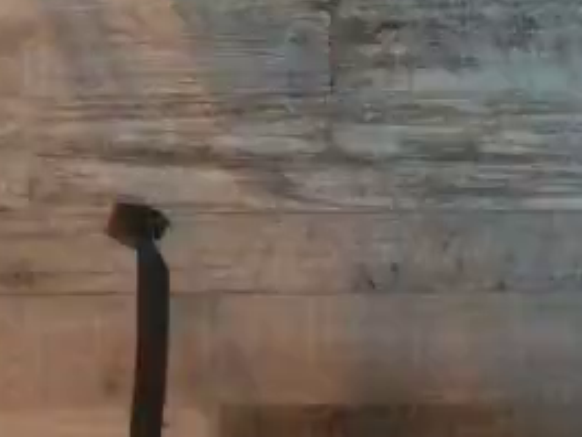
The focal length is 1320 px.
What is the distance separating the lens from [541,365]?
76.4 centimetres

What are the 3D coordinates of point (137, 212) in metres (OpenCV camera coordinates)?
(-0.090, -0.003, 0.797)

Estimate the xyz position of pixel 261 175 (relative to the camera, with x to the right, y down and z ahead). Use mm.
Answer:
(-18, -25, 786)

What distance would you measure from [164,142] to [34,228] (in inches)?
3.62

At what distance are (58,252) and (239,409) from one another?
0.141 metres

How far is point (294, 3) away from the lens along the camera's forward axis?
784 millimetres

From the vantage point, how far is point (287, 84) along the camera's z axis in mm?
784

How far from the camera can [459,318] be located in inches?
30.35

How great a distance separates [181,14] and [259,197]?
0.386 feet

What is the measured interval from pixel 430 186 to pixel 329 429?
153 mm

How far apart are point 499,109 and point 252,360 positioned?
20.7 centimetres

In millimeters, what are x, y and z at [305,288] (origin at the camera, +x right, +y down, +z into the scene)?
(8, 41, 783)

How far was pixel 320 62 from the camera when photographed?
2.564ft

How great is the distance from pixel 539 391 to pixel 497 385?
0.97 inches

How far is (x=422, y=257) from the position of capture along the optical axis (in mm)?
774

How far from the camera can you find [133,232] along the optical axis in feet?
2.615

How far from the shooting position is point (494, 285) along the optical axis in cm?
76.8

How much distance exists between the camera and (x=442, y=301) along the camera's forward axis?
772mm
